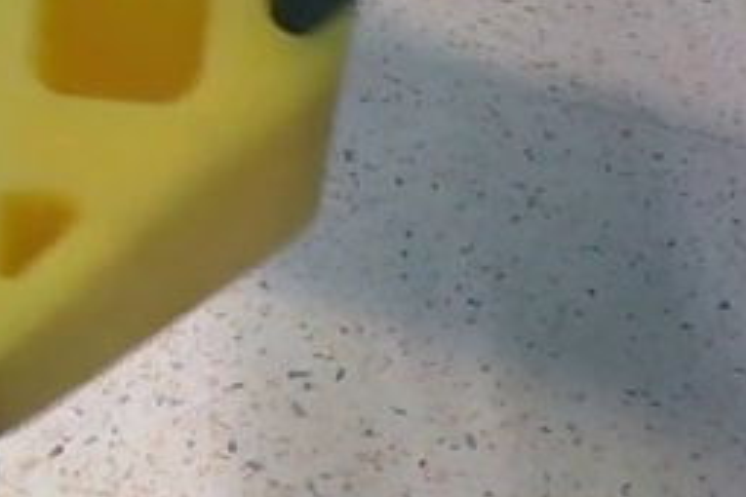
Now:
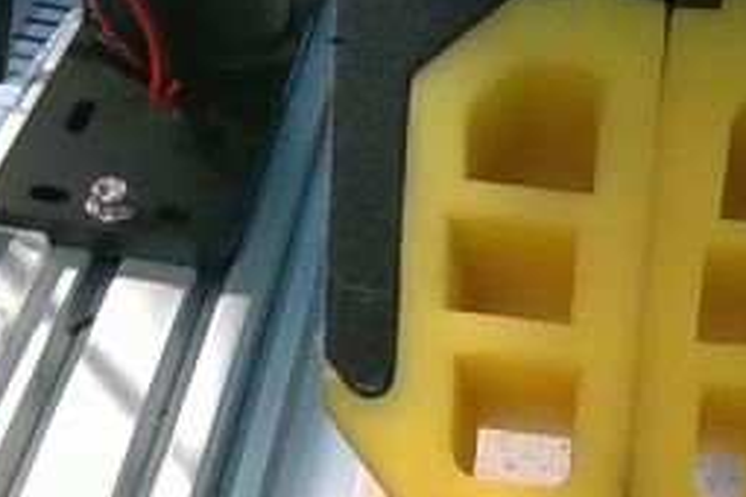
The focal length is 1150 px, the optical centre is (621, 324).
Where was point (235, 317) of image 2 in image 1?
out of view
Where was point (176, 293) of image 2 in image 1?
out of view
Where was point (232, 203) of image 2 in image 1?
out of view
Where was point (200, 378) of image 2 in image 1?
out of view
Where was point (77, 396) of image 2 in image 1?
out of view
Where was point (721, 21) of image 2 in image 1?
out of view
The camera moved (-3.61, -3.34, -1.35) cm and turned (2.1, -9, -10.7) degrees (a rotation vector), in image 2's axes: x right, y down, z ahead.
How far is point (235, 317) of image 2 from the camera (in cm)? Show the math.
Match in image 1: out of view, so can't triangulate
Estimated depth ≈ 32.7 cm
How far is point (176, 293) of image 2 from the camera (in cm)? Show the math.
Match in image 1: out of view, so can't triangulate
Estimated depth ≈ 32.6 cm
